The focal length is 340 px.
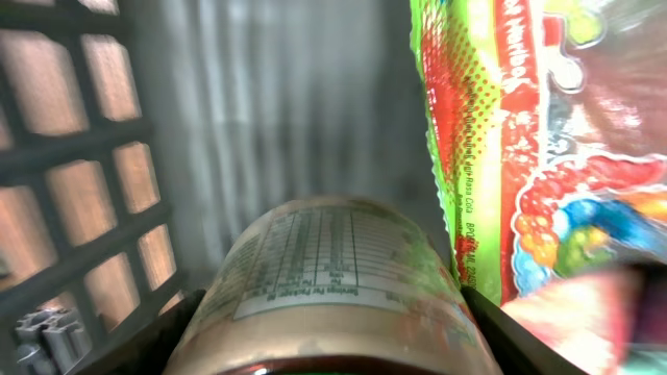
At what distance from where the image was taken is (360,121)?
13.7 centimetres

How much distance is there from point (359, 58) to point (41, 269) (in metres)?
0.121

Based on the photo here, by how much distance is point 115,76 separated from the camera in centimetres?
11.5

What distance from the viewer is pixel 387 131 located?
0.451 ft

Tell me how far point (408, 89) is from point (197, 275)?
0.128m

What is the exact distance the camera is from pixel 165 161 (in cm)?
14.1

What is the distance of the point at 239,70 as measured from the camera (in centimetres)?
13.5

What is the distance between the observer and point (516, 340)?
6.7 cm

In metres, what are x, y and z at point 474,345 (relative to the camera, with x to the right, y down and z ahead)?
(0.027, 0.030, 0.065)

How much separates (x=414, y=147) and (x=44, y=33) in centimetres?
12.4

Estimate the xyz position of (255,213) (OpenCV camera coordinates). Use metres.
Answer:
(-0.037, 0.012, 0.158)

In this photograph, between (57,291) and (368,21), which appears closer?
(57,291)

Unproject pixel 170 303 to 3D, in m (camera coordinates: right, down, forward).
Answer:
(-0.073, 0.051, 0.149)

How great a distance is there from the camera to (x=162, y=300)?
14.4 cm

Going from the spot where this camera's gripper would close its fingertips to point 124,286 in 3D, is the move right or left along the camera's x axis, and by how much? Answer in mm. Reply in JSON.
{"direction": "left", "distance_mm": 77}

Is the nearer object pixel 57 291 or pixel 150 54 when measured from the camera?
pixel 57 291

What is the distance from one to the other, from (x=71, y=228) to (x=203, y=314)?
0.065 metres

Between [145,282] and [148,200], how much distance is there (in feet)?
0.108

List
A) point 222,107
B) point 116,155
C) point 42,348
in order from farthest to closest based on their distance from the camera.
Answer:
1. point 222,107
2. point 116,155
3. point 42,348

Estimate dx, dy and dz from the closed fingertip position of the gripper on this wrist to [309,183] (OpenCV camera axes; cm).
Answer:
(-1.1, -3.6, 5.6)

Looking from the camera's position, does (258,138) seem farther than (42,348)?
Yes

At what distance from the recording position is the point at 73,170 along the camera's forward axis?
103mm

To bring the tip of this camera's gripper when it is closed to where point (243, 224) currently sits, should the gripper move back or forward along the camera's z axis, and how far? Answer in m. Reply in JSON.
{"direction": "forward", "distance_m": 0.065}

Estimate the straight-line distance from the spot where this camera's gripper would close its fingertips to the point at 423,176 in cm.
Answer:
7.1

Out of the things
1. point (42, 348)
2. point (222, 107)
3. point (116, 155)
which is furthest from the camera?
point (222, 107)

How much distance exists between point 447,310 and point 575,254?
58mm

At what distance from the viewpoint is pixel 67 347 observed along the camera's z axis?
4.08 inches
